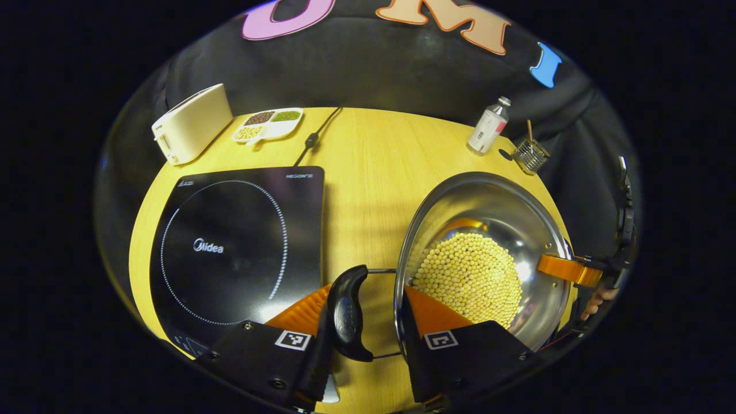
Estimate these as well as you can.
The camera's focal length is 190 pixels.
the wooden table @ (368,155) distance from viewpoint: 32.5 centimeters.
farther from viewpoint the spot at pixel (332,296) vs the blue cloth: Not visible.
